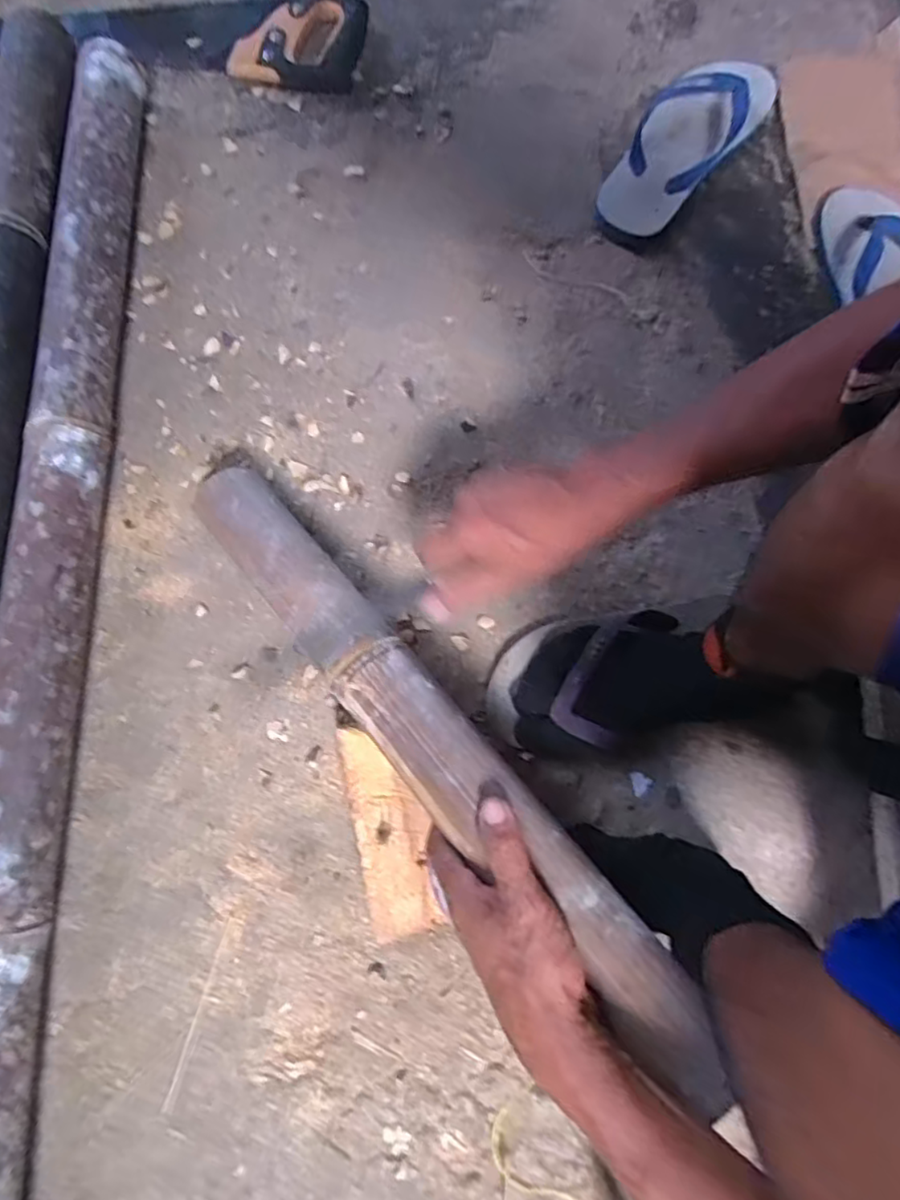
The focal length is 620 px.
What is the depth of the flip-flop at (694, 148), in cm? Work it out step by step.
Opposite edges: (758, 64), (602, 229)
Real size: about 24.5 cm
Size in the image = sqrt((758 - 602)^2 + (229 - 64)^2) = 227 px
Depth = focal length * real size / size in the image = 620 * 24.5 / 227 = 66.9 cm
